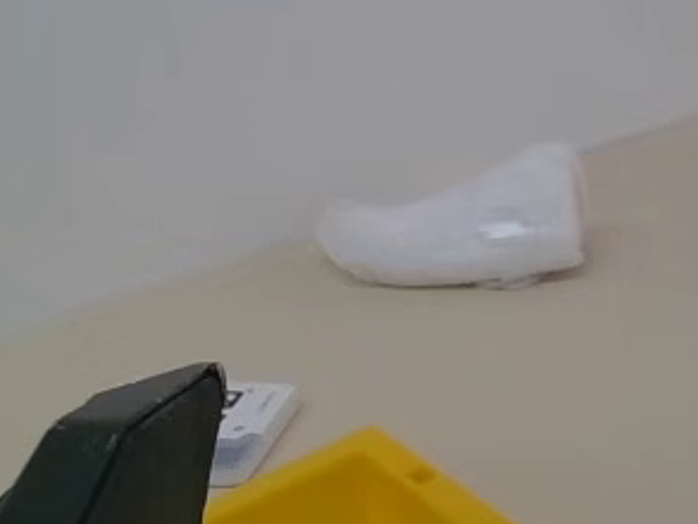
Question: how far away is the point at (x=110, y=458) from the camera in this shot
(Unit: centimetres)
Answer: 7.3

Question: Now find how far the point at (x=196, y=415) is from the point at (x=110, y=458). (Unit: centimetres)
Answer: 2.3

Question: Less than 10cm from the camera: is that where the point at (x=322, y=453) is?
Answer: no

Question: For my depth test, please say which of the point at (x=196, y=415) and the point at (x=532, y=220) is the farther object.
Answer: point at (x=532, y=220)

Question: At what distance from the camera does the point at (x=365, y=287) appear (centimetres)?
Answer: 59.2

Question: Need depth of the point at (x=515, y=167) from the camera. (Unit: centimetres)
Answer: 55.5

Question: Tell me the distance from the viewpoint to the point at (x=375, y=506). (Unit: centimetres)
Answer: 25.8

Question: How long would a straight line from the point at (x=365, y=287) to the point at (x=322, y=453) be (centimetres)?
Answer: 33.3

